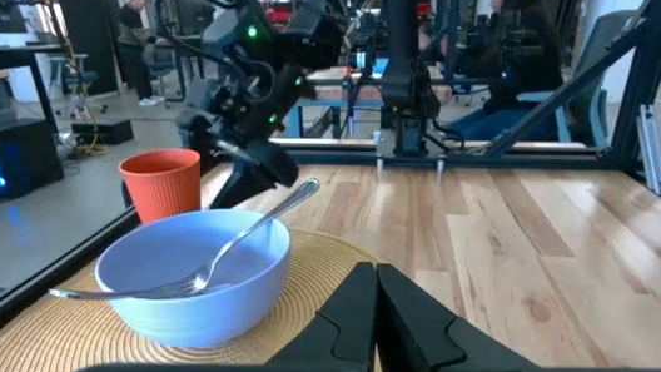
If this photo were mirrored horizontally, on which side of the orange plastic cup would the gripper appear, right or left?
left
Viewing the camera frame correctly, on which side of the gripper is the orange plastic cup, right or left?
left
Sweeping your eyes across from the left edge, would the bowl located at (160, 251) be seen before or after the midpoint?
before
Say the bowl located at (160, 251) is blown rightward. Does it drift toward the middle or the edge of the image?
the middle
